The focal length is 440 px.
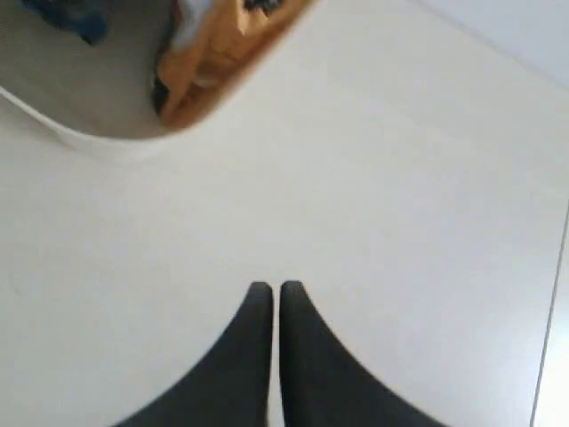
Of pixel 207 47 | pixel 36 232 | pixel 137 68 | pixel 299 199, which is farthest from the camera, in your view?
pixel 299 199

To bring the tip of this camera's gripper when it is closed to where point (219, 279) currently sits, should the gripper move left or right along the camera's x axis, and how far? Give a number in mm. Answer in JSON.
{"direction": "left", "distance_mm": 48}

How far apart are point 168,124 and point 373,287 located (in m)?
0.215

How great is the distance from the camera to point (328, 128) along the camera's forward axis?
1.226ft

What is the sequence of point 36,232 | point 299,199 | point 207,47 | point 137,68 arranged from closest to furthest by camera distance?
point 207,47
point 36,232
point 137,68
point 299,199

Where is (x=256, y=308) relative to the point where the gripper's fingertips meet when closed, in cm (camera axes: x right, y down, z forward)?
(-0.5, -0.7, -2.2)

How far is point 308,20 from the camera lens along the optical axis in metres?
0.376

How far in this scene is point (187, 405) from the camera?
6.3cm

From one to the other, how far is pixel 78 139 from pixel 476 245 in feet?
1.157

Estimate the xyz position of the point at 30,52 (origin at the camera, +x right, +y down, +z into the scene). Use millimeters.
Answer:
(-170, -96, 298)

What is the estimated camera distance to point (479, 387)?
0.407 metres

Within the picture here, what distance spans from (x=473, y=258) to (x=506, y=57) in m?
0.208

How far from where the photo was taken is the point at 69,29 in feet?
0.853

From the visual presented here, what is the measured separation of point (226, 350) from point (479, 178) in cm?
40.0

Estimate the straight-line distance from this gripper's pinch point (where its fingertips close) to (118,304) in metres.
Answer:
0.223

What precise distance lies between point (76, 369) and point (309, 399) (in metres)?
0.284

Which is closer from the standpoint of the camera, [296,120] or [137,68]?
[137,68]

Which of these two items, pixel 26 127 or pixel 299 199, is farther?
pixel 299 199

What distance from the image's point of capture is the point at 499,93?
1.452ft

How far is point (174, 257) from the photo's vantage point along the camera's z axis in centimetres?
32.2

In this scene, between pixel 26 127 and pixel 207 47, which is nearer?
pixel 207 47

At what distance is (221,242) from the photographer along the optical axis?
33.5 cm

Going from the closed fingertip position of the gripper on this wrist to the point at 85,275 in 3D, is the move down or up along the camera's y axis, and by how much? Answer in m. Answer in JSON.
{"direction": "down", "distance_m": 0.023}

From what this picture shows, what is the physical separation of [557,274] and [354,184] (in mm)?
247

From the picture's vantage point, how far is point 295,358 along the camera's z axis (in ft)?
0.261

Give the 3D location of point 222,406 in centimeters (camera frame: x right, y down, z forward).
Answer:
(-0.9, 3.0, 6.3)

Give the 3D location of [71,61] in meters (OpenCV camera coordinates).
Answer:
(-0.147, -0.092, 0.307)
